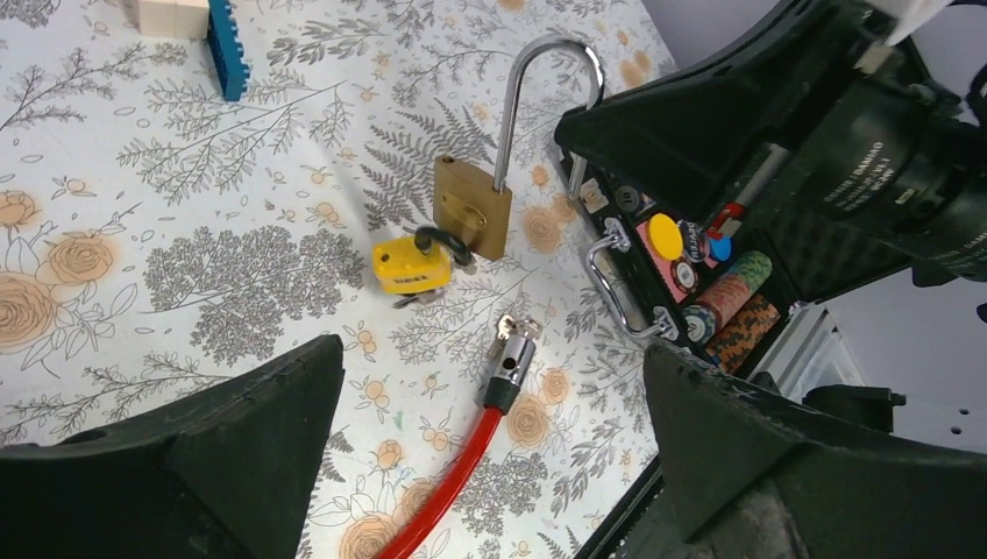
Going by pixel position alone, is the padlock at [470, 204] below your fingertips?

no

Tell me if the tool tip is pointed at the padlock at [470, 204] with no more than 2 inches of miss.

no

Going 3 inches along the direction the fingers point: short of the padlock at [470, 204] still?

yes

